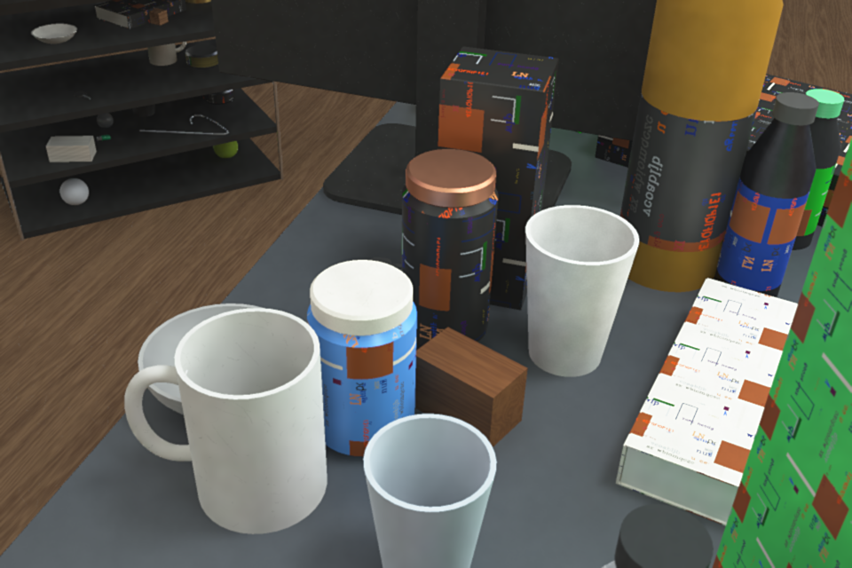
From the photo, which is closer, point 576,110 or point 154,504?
point 154,504

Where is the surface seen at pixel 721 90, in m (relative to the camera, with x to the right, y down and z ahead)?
(0.214, -0.139, 0.651)

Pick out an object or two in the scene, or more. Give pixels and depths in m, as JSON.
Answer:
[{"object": "bottle", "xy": [770, 199], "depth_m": 0.685}, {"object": "cup", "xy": [575, 288], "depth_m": 0.606}]

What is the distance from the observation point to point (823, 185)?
0.776m

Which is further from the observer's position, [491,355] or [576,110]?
[576,110]

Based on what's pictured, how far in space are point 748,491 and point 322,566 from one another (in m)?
0.243

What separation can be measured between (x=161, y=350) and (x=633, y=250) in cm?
33.6

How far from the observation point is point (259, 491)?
51.7cm

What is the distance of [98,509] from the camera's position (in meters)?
0.550

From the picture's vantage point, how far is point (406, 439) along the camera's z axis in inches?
19.57

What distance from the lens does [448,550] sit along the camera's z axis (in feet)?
1.529

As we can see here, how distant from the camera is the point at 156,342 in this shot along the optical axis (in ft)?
2.084

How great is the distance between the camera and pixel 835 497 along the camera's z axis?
34.6cm

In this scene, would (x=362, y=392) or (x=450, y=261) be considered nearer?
(x=362, y=392)

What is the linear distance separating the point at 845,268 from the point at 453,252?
0.324 meters

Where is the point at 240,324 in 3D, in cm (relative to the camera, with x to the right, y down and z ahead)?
(-11.2, 2.4, 54.3)

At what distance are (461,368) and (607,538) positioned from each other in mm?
139

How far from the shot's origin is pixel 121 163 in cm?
217.9
